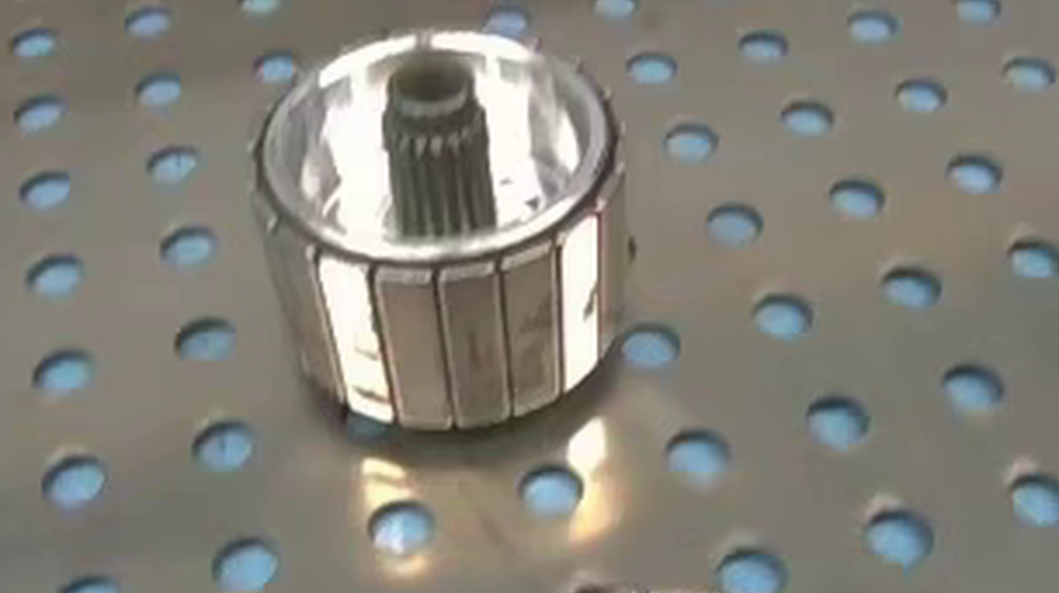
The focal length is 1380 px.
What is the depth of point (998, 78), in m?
0.201
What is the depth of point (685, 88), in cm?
20.2
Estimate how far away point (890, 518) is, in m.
0.158
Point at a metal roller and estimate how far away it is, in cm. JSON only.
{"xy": [435, 171], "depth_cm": 15.2}
